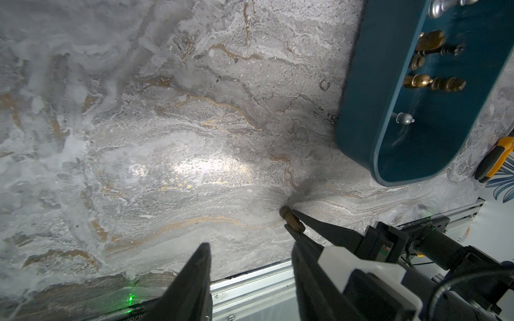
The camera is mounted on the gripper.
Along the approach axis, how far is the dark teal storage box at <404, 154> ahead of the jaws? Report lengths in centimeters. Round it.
16cm

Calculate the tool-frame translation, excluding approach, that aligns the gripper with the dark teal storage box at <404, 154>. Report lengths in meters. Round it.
right 0.21m, down 0.03m

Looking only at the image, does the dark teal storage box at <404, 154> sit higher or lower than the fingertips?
higher

